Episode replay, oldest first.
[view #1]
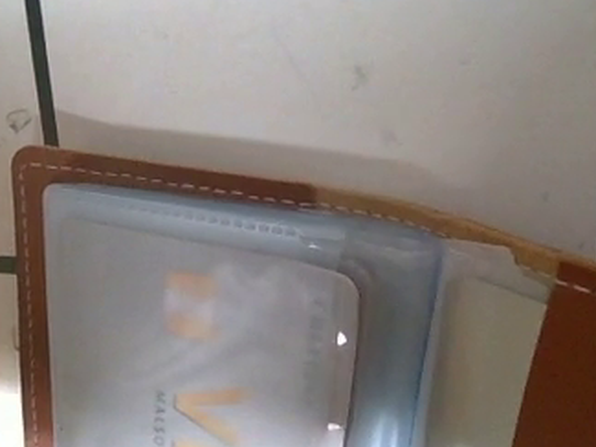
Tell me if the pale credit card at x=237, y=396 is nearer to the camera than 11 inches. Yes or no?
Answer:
yes
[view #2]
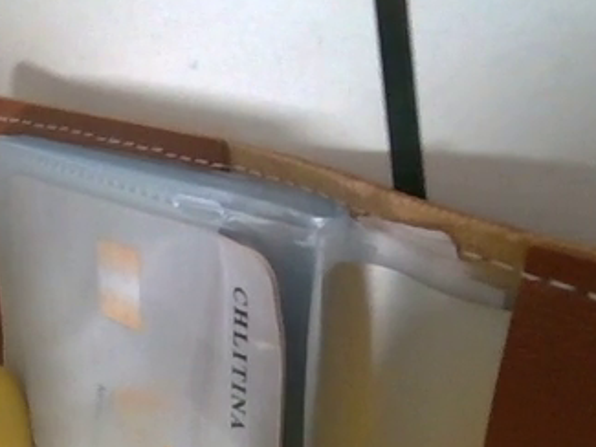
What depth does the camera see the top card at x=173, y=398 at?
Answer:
approx. 3.5 inches
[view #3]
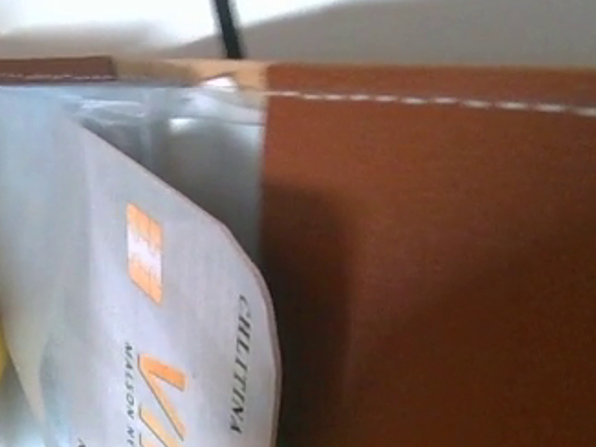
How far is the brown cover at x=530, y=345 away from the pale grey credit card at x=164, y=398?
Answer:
approx. 1.9 inches
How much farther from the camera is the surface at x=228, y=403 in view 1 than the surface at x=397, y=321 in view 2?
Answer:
1.7 inches
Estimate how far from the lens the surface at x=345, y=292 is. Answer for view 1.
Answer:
approx. 4.2 inches
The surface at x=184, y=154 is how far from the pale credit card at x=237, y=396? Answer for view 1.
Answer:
approx. 1.7 inches
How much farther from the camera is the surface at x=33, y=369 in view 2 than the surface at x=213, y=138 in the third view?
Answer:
1.2 inches
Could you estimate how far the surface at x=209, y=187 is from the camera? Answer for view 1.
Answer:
approx. 4.9 inches
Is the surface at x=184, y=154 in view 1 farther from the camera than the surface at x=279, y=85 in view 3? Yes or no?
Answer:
yes
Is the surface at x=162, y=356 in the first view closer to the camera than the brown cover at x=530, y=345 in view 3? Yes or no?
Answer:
no
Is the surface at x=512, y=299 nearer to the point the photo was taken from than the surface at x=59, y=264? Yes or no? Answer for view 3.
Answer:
yes
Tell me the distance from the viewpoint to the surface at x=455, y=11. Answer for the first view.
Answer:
approx. 4.1 inches
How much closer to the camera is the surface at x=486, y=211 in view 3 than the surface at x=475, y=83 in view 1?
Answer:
1.7 inches
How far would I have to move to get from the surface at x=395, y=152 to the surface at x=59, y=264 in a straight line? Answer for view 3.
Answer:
approx. 2.5 inches
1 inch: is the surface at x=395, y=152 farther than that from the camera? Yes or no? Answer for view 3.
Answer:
yes
